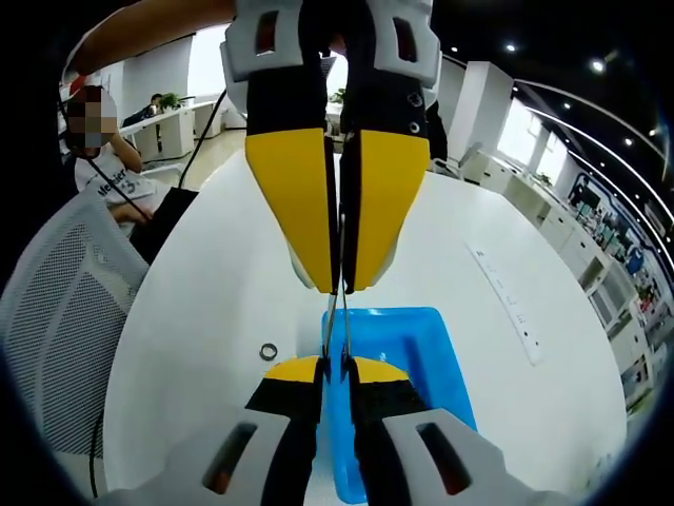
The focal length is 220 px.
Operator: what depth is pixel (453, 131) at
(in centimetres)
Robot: Somewhere near 335.7 cm.
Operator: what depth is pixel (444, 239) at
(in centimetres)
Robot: Somewhere near 42.1 cm.
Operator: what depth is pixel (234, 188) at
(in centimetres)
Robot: Somewhere near 43.5 cm.
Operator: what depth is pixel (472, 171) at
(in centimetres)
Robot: Somewhere near 298.1 cm.
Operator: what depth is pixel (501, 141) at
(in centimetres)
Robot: Somewhere near 312.0 cm.
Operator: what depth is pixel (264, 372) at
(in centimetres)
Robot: Somewhere near 18.8 cm.
